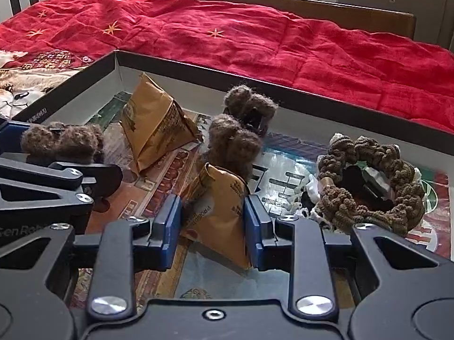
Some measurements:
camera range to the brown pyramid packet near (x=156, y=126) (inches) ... 8
